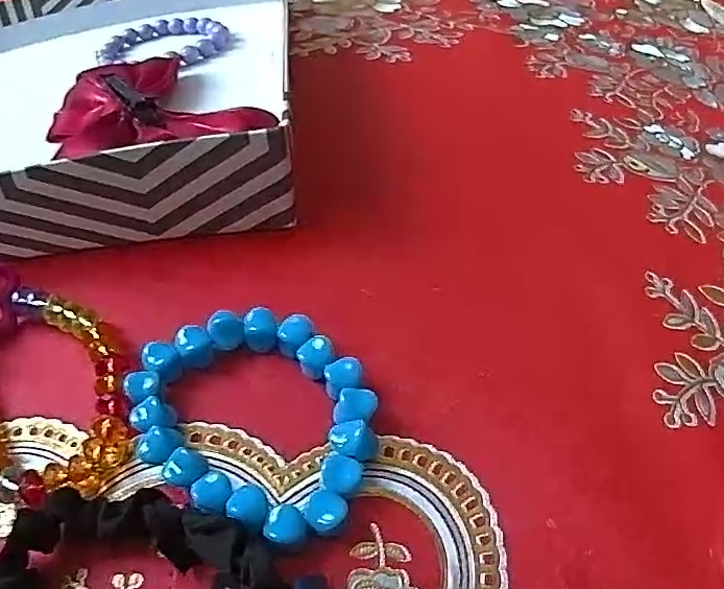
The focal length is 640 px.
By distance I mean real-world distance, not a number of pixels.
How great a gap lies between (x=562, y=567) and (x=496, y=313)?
0.073 meters

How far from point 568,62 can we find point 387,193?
0.152 m

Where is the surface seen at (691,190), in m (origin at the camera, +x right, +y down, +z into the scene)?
(0.127, -0.045, 0.224)

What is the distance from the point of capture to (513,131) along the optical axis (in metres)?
0.245

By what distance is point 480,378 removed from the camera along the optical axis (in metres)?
0.160

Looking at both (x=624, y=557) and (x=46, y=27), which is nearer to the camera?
(x=624, y=557)

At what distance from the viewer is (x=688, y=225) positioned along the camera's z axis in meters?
0.209

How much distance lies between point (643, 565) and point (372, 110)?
193mm

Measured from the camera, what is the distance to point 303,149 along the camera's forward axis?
0.233m

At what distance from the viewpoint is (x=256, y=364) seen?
0.162m

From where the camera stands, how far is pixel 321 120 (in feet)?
0.817

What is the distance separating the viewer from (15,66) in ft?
1.054

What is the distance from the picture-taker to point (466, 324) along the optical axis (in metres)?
0.173

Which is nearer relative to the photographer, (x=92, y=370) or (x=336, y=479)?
(x=336, y=479)

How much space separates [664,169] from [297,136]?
0.142m

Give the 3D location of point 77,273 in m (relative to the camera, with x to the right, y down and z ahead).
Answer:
(-0.088, -0.009, 0.188)

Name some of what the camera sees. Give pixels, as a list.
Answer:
- blue bead bracelet (249, 424)
- amber bead string (82, 372)

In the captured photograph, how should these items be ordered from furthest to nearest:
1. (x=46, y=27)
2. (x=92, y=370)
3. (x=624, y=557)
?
(x=46, y=27) → (x=92, y=370) → (x=624, y=557)
